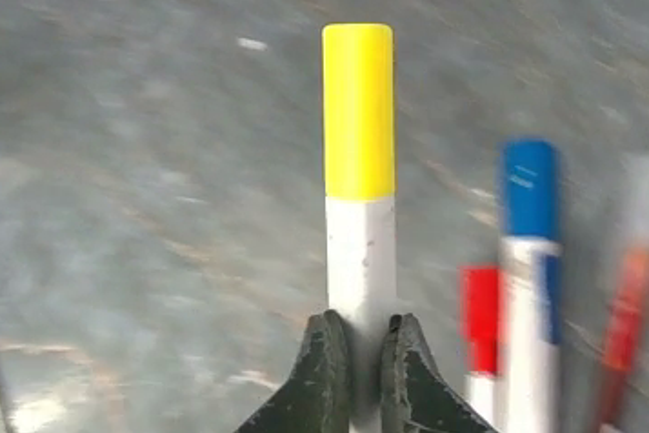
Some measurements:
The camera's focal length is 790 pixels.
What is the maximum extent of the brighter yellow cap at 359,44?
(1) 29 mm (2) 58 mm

(1)

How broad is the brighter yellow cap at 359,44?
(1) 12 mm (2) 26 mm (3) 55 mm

(1)

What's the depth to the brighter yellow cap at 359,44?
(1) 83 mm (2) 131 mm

(2)

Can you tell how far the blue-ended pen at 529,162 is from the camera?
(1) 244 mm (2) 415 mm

(1)

